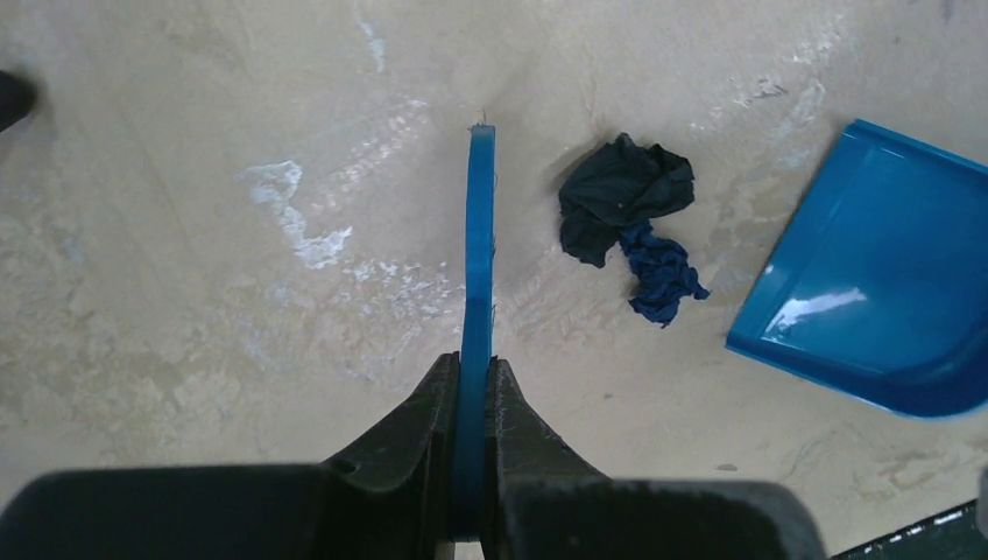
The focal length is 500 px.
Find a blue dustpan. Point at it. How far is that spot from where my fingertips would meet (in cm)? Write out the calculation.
Where the fingertips would meet: pixel (474, 366), depth: about 14.8 cm
Blue dustpan: pixel (862, 315), depth: about 26.8 cm
Ahead = object depth - fingertip depth = 26.8 - 14.8 = 12.0 cm
Right of the fingertips: about 20.3 cm
Down from the fingertips: about -0.7 cm
Distance = sqrt(ahead^2 + right^2 + down^2) = sqrt(12.0^2 + 20.3^2 + (-0.7)^2) = 23.6 cm
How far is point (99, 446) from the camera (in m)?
0.314
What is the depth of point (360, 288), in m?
0.263
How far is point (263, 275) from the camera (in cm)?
25.9
